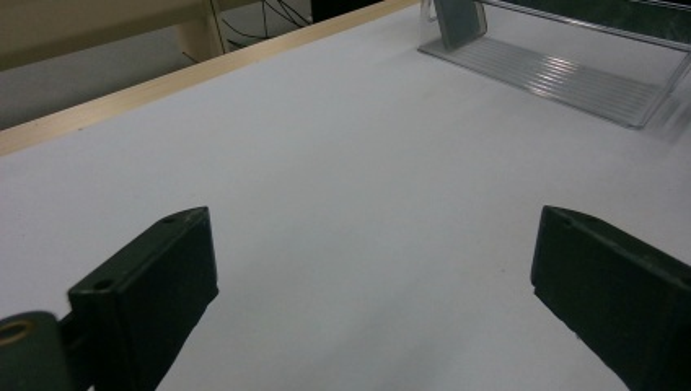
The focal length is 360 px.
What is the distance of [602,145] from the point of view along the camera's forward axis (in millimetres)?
302

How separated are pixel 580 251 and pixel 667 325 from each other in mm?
21

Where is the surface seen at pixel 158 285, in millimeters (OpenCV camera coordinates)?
(-37, 18, 69)

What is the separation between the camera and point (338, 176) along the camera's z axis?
282 mm

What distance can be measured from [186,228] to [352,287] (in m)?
0.147

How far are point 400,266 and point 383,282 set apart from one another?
1.6 cm

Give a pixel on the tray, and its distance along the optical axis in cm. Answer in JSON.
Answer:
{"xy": [561, 74], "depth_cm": 37.6}

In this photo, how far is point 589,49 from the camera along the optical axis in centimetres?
36.3

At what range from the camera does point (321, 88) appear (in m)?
0.380

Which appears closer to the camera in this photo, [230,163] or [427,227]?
[427,227]

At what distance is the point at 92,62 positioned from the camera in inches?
77.12

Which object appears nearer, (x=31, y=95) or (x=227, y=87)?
(x=227, y=87)

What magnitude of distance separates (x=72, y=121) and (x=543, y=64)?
0.518 m

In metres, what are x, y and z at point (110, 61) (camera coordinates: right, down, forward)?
(-1.321, -0.759, 1.970)

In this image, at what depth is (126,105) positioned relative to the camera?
401mm

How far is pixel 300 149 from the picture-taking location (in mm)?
307

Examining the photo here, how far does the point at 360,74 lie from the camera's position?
40.1 cm

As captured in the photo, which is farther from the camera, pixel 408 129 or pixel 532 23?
pixel 532 23
